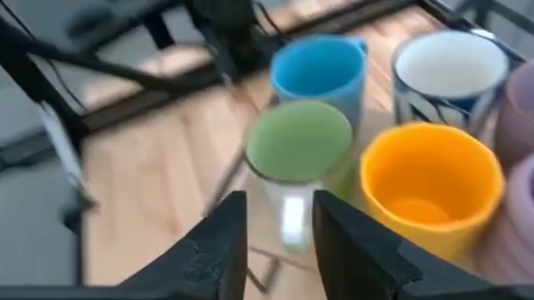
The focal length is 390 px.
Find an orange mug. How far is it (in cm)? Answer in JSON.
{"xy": [431, 170], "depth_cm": 31.0}
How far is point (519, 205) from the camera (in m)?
0.229
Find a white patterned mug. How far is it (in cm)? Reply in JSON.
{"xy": [449, 63], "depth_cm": 31.2}
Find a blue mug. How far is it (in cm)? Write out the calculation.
Pixel: (319, 63)
Endpoints: (270, 72), (363, 83)
Size in pixels = √((363 - 270)² + (83 - 72)²) = 94 px
Real size ≈ 8.9 cm
Distance = focal length · real size / size in pixels = 390 · 8.9 / 94 = 36.9 cm
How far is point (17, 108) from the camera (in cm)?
249.9
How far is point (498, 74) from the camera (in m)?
0.290
